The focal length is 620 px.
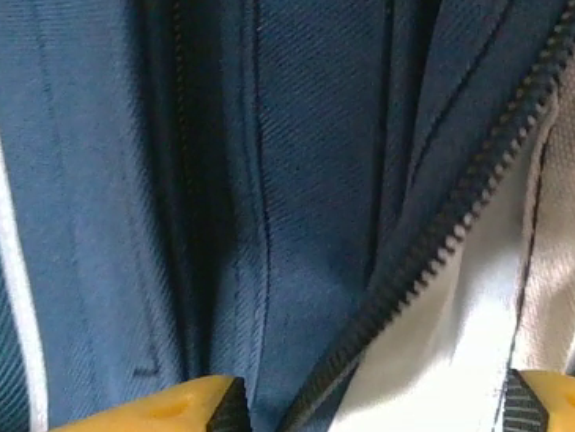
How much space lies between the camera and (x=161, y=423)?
7.9cm

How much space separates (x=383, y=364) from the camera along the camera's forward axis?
0.366 feet

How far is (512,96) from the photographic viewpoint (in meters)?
0.078

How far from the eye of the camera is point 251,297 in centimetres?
11.9

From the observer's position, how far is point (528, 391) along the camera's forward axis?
3.14 inches

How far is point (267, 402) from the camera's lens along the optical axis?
0.126 meters

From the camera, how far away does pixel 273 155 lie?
0.348ft
